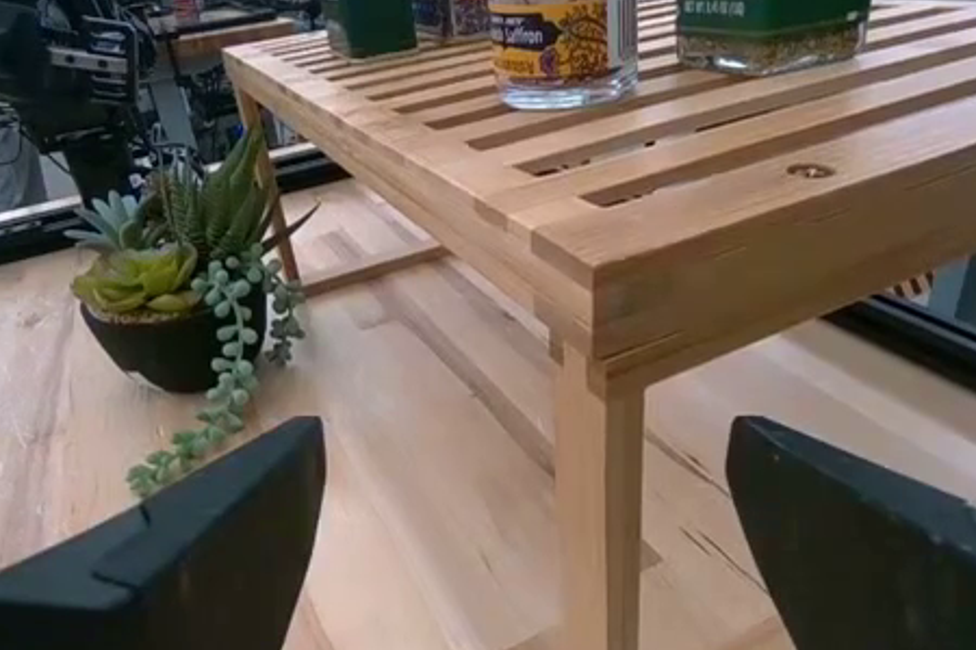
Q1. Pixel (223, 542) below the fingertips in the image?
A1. Yes.

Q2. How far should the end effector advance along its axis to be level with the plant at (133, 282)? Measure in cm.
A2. 25.2 cm.

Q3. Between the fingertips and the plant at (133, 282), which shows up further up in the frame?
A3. The plant at (133, 282).

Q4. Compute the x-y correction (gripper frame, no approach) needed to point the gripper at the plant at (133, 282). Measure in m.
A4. 0.183 m to the left, 0.047 m down.

